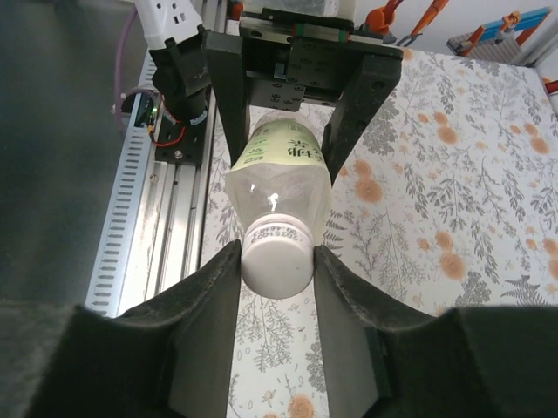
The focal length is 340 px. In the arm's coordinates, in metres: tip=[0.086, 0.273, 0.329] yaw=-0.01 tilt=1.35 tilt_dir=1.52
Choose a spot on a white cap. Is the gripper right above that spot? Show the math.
White cap: pixel (277, 248)
Going straight down, the gripper lands at: (276, 251)
Offset right in the picture ≈ -0.003 m
Offset up in the picture ≈ -0.005 m
Picture right, in the arm's axes = (cos(yaw), sin(yaw)) = (cos(-0.01), sin(-0.01)) = (1.000, -0.010)
Picture up, in the arm's axes = (-sin(yaw), cos(yaw)) = (0.010, 1.000)
Move = offset right × picture right + offset up × picture up = -0.003 × (1.000, -0.010) + (-0.005) × (0.010, 1.000) = (-0.003, -0.005) m
New position = tip + move = (0.086, 0.273) + (-0.003, -0.005) = (0.083, 0.268) m
Distance to move = √((-0.003)² + (-0.005)²) = 0.006 m
Lined up (within 0.02 m)? 0.006 < 0.02, so yes
